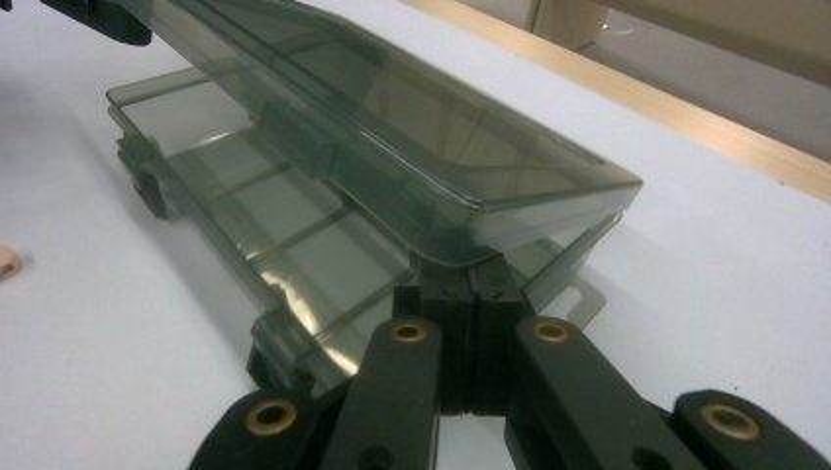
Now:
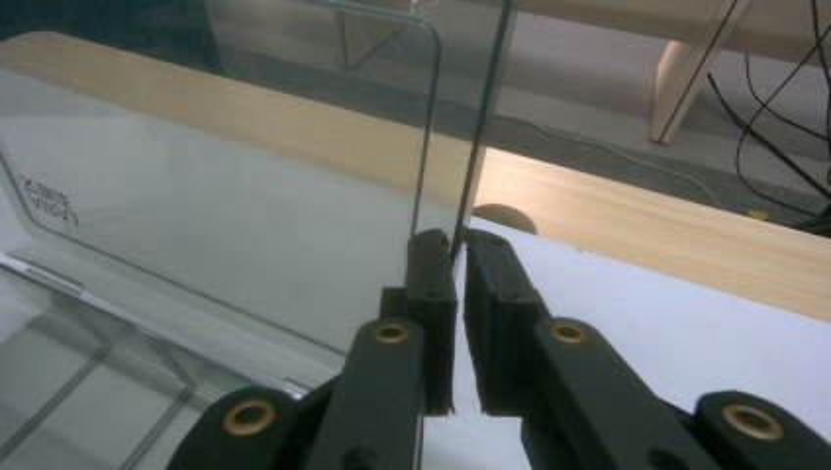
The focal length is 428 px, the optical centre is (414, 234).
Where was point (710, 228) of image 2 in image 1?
out of view
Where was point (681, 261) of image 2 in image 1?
out of view
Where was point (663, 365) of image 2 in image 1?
out of view
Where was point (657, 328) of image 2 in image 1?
out of view
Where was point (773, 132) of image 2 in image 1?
out of view
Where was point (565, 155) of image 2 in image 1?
hidden
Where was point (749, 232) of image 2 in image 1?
out of view
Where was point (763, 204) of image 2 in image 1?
out of view
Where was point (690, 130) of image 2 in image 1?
out of view
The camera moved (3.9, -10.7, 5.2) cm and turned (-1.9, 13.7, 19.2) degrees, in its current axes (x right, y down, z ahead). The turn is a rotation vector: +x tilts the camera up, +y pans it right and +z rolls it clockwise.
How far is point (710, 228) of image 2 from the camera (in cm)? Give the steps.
Match in image 1: out of view, so can't triangulate
Estimated depth ≈ 28.0 cm
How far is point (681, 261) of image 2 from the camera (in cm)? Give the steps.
Match in image 1: out of view, so can't triangulate
Estimated depth ≈ 26.1 cm
